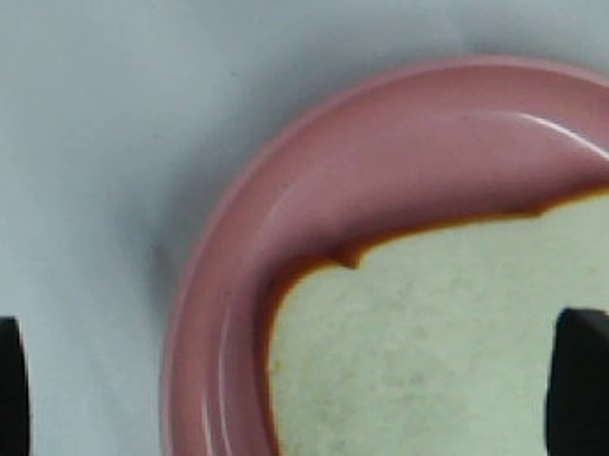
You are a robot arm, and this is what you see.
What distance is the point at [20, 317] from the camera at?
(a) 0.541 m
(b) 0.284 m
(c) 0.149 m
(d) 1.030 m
b
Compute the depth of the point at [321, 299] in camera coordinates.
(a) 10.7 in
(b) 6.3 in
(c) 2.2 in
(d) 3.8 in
a
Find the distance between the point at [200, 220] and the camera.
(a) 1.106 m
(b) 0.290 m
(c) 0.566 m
b
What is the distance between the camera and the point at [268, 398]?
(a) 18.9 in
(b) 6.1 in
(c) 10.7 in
c
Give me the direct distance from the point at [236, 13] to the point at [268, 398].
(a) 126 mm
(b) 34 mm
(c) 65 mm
a
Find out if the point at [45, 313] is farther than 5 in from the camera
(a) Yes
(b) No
a
